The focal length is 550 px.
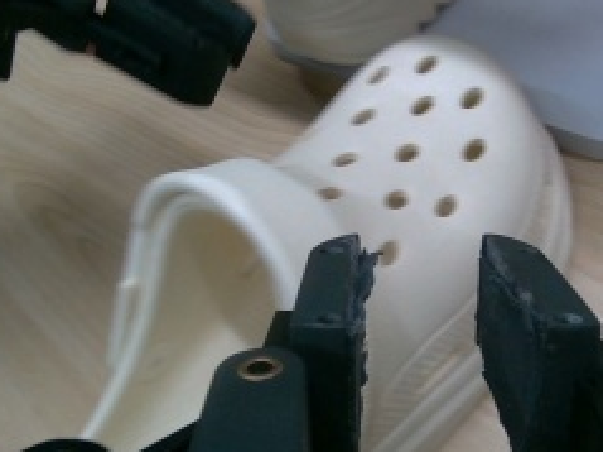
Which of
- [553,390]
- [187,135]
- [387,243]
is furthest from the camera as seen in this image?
[187,135]

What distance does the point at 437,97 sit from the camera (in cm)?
19.1

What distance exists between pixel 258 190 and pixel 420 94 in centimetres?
7.9

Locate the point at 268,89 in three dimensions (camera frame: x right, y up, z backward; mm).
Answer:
(-18, 81, -338)

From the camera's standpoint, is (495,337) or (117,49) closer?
(495,337)

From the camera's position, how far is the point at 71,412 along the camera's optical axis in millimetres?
263

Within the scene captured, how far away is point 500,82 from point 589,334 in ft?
0.46

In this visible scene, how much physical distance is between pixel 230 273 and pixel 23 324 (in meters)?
0.16

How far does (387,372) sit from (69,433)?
0.565 ft

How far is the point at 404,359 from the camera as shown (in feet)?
0.51

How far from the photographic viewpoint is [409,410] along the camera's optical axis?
16.3 cm

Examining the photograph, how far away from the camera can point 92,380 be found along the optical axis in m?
0.27

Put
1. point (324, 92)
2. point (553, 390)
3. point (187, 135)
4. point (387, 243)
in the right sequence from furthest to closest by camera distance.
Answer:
point (187, 135)
point (324, 92)
point (387, 243)
point (553, 390)

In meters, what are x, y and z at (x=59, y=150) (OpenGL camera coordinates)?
(-0.158, 0.049, -0.390)

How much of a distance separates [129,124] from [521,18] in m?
0.25

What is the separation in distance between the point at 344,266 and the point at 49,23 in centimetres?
13.9

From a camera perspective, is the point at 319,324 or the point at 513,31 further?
the point at 513,31

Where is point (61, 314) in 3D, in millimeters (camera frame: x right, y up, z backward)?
(-123, -47, -303)

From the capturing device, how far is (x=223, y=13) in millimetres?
214

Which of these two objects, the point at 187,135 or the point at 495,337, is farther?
the point at 187,135

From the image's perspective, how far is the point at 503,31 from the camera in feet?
0.90

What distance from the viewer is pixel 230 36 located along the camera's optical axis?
0.22 meters

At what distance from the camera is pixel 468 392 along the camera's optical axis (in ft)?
0.58
